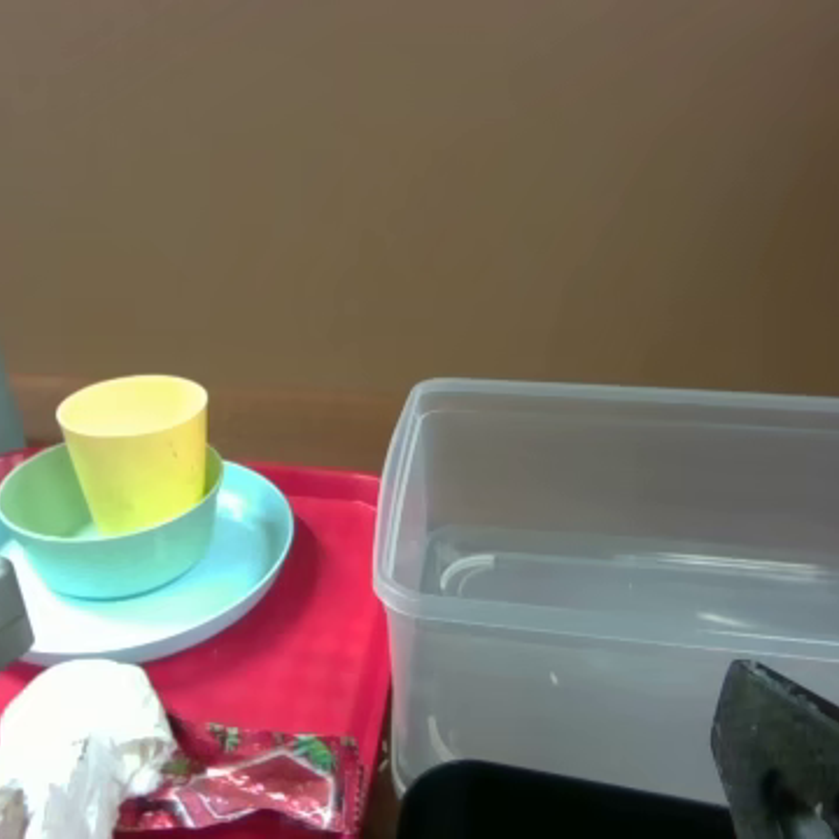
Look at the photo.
Q1. Relative to my fingertips, how far to the side is the stacked bowl @ (117, 548)?
A1. left: 11.2 centimeters

Q2. Need depth of the stacked bowl @ (117, 548) from the camera.
A2. 35.7 centimeters

